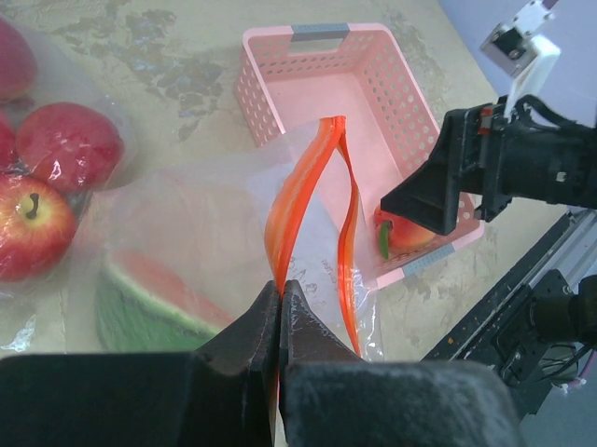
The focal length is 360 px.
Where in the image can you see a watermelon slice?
(149, 298)

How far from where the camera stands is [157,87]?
40.1 cm

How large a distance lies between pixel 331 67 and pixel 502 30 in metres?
0.26

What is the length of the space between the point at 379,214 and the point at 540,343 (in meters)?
0.31

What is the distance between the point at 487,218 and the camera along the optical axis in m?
0.31

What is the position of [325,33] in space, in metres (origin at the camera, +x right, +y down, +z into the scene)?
(0.025, -0.221, 0.412)

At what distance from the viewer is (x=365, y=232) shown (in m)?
0.44

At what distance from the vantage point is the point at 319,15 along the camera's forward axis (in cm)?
53.8

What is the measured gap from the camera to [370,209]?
0.47 metres

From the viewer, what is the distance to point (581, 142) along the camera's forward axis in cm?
25.5

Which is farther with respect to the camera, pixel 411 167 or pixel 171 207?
pixel 411 167

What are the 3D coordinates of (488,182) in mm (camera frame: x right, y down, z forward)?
(150, -36, 292)

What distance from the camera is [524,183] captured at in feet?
0.93

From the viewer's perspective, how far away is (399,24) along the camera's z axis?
0.61 meters

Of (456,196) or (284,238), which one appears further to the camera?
(456,196)

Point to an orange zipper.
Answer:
[300, 182]

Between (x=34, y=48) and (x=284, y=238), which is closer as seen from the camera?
(x=284, y=238)

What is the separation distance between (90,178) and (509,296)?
1.809 feet

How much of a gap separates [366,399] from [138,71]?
0.45m
